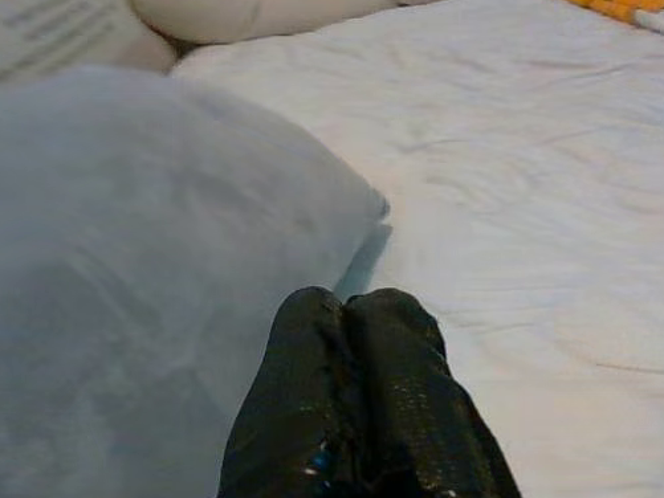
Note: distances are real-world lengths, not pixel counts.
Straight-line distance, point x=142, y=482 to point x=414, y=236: 0.295 m.
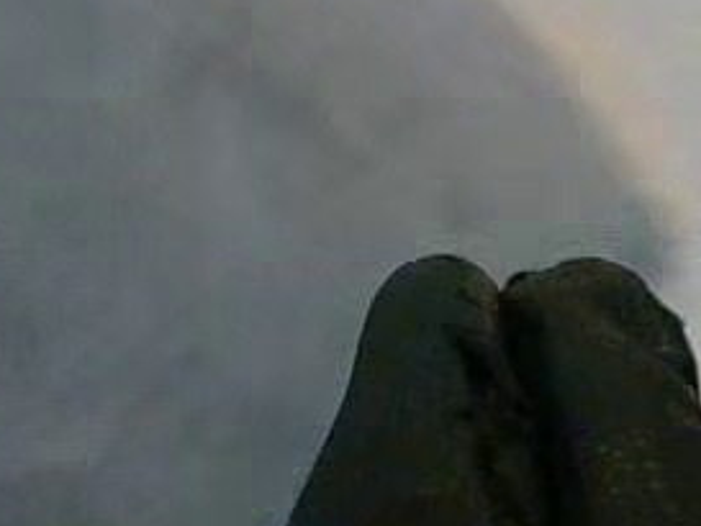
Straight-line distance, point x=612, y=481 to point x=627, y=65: 0.424 m.
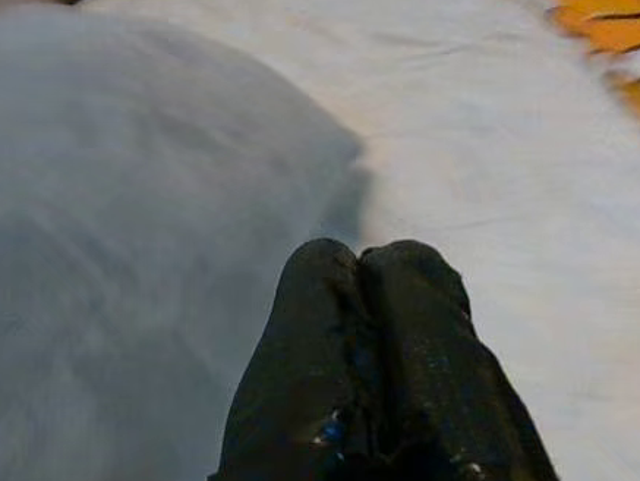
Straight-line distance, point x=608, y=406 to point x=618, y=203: 0.145 m.
